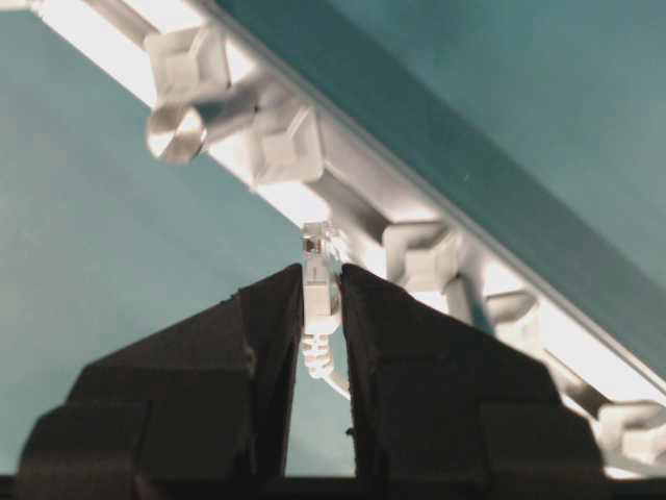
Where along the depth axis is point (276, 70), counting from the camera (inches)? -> roughly 7.3 inches
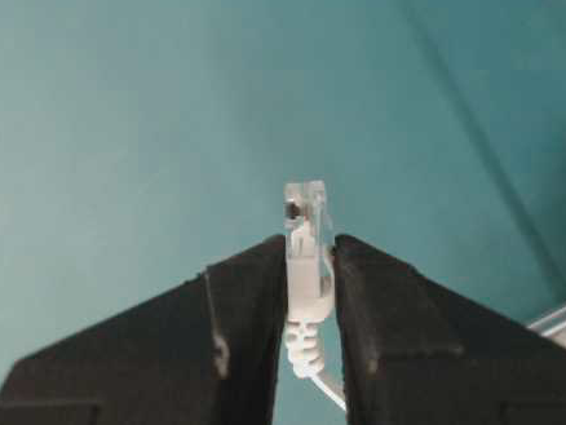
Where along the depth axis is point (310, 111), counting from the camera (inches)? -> roughly 9.7 inches
